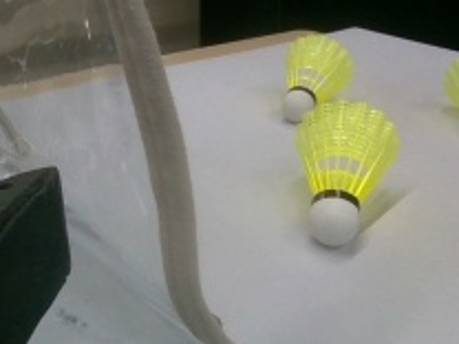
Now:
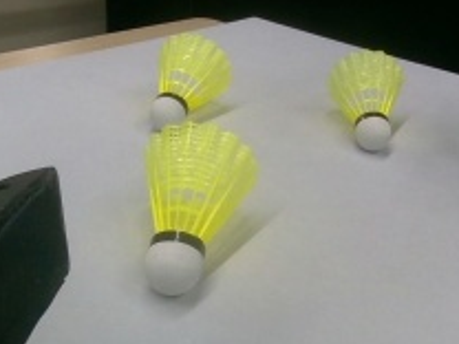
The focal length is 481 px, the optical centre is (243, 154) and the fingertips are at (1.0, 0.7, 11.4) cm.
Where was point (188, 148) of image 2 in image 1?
[342, 122]
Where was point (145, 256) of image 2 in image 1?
[309, 212]
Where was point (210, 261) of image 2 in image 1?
[359, 223]
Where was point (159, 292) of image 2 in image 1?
[322, 242]
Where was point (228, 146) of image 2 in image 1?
[376, 122]
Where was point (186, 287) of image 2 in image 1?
[346, 239]
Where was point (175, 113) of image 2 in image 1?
[306, 104]
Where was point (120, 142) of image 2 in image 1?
[258, 129]
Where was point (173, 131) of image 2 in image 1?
[327, 108]
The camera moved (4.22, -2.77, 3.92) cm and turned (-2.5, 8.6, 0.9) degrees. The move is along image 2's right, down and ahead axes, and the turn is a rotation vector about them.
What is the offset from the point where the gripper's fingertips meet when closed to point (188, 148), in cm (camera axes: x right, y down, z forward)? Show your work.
Match in image 1: (342, 122)
Lens distortion: small
With the camera's turn undone = (342, 122) rotated by (2.5, -8.6, -0.9) degrees = (268, 101)
Parallax in x = 268 - 188 = 80 px
Pixels from centre = 268 - 243 = 25 px
Depth = (focal length * move right - pixels from centre * move ahead) / parallax = (481 * 4.22 - 25 * 3.92) / 80 = (2029.82 - 98) / 80 = 1931.82 / 80 = 24.1 cm
Right of the camera = (x - centre x) * depth / focal length = (188 - 243) * 24.1 / 481 = -2.8 cm
Down from the camera = (y - centre y) * depth / focal length = (148 - 154) * 24.1 / 481 = -0.3 cm
From the fingertips = (right, down, depth) - fingertips = (-2.8, -0.3, 24.1) - (1.0, 0.7, 11.4) = (-3.8, -1.0, 12.7) cm
Between the fingers? no
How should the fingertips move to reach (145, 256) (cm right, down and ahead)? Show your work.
Match in image 1: (309, 212)
Lens distortion: small
With the camera's turn undone = (309, 212) rotated by (2.5, -8.6, -0.9) degrees = (237, 190)
Parallax in x = 237 - 145 = 92 px
Pixels from centre = 237 - 243 = -6 px
Depth = (focal length * move right - pixels from centre * move ahead) / parallax = (481 * 4.22 - (-6) * 3.92) / 92 = (2029.82 - (-23.52)) / 92 = 2053.34 / 92 = 22.3 cm
Right of the camera = (x - centre x) * depth / focal length = (145 - 243) * 22.3 / 481 = -4.5 cm
Down from the camera = (y - centre y) * depth / focal length = (256 - 154) * 22.3 / 481 = 4.7 cm
From the fingertips = (right, down, depth) - fingertips = (-4.5, 4.7, 22.3) - (1.0, 0.7, 11.4) = (-5.5, 4.0, 10.9) cm
Between the fingers? no
